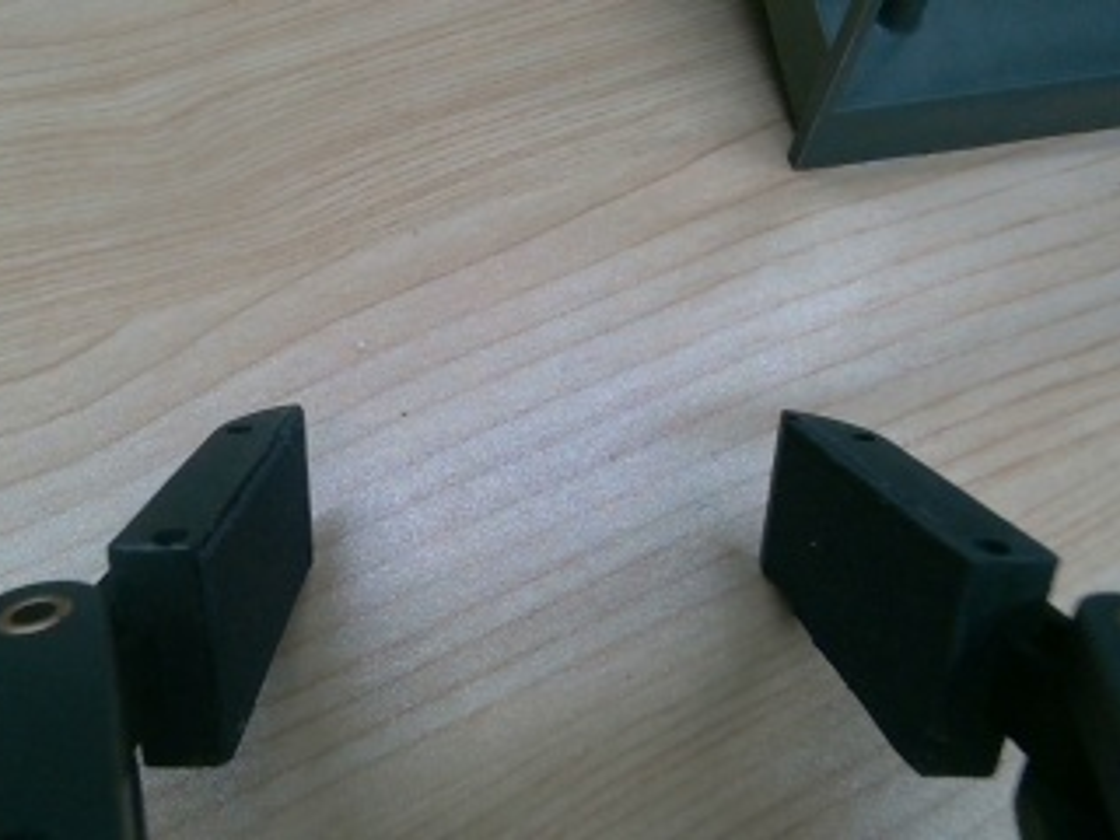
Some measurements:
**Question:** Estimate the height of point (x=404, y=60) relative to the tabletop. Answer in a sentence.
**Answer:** It's 0.000 metres up.

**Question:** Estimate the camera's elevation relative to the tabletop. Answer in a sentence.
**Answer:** The camera is at 0.108 metres.

